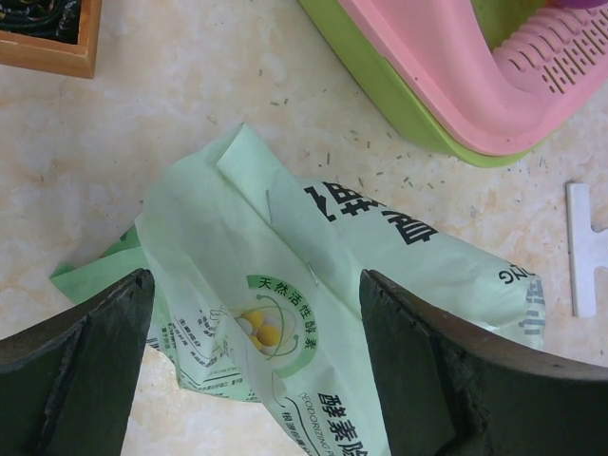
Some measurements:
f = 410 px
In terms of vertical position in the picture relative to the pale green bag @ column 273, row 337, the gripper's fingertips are further up.
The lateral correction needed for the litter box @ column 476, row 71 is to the right.
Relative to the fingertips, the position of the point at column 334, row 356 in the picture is lower.
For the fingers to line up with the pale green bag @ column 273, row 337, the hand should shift 0.007 metres right.
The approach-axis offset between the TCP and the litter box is 0.169 metres.
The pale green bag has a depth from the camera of 0.166 metres.
